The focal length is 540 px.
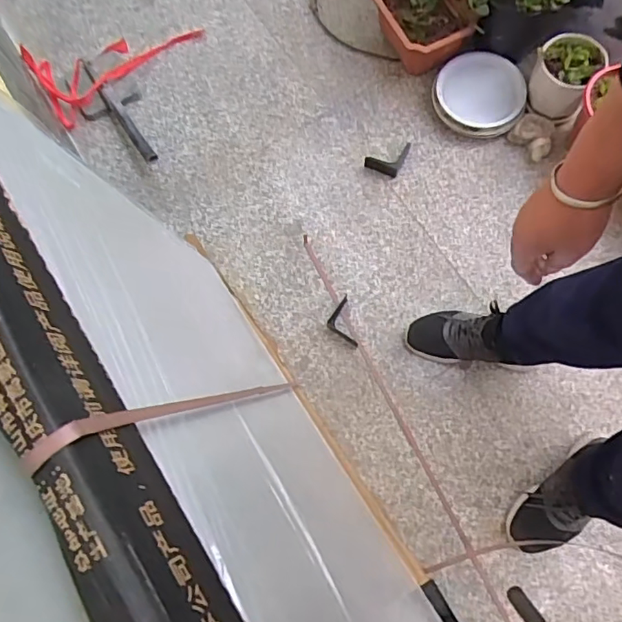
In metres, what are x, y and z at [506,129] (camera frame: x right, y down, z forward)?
(0.430, -0.399, 1.194)

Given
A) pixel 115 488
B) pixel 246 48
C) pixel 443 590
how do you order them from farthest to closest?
pixel 246 48, pixel 443 590, pixel 115 488

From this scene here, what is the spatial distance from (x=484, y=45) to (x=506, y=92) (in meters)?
0.119

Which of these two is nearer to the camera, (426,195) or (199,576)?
(199,576)

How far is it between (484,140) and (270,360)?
680mm

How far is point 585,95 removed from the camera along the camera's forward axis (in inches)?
43.17

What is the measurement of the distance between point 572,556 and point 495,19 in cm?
106.0

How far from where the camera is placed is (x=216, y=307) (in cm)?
101.1

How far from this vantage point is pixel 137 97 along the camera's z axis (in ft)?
4.172

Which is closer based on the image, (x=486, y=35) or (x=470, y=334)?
(x=470, y=334)

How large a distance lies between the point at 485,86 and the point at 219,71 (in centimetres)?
61.6

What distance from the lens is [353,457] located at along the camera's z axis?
1024 millimetres

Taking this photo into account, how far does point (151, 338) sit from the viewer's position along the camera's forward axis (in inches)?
33.60

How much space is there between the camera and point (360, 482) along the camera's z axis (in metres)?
1.010

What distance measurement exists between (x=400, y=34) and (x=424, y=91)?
0.138 metres

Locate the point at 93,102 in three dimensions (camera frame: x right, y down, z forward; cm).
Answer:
(-50.0, -48.1, 124.9)

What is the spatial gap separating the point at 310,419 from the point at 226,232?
43.9 cm

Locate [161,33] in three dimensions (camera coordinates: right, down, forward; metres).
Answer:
(-0.374, -0.694, 1.354)

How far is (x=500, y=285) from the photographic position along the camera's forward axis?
44.25 inches

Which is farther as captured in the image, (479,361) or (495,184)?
(495,184)

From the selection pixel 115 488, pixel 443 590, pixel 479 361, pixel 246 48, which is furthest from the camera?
pixel 246 48

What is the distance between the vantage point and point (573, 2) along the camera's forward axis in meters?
1.151

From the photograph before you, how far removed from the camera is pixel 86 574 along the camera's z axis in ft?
0.823
